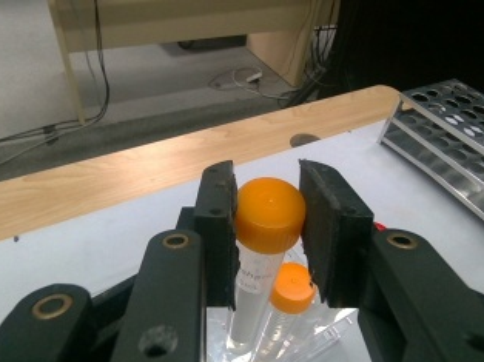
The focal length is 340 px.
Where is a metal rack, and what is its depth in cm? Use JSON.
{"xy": [473, 144], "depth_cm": 32.9}
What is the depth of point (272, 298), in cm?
14.7
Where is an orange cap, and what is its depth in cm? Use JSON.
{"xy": [270, 216], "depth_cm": 9.6}
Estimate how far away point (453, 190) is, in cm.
36.0
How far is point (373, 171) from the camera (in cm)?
39.6
